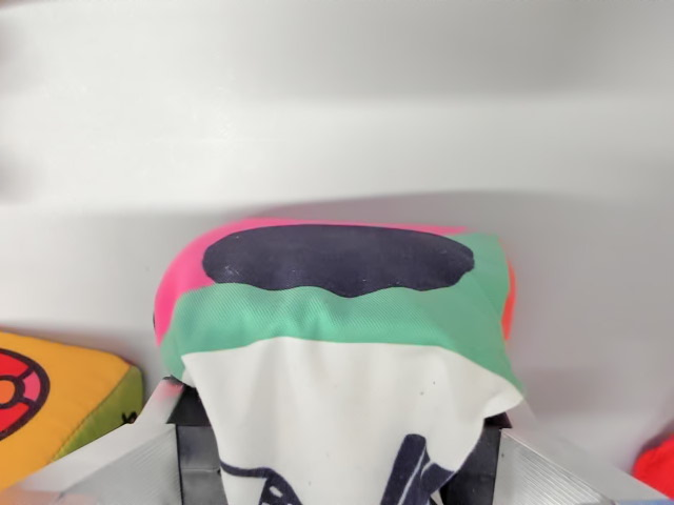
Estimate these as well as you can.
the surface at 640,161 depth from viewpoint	15 cm
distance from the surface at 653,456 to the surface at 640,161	9 cm
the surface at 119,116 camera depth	15 cm
